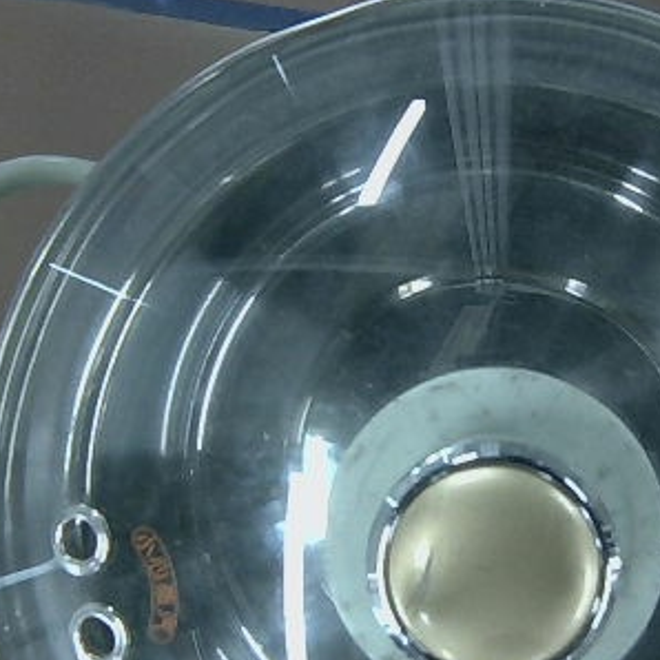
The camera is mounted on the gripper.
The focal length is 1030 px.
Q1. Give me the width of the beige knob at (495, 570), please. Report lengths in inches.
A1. 1.5 inches

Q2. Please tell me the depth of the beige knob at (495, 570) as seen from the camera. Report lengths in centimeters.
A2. Roughly 17.8 centimeters.

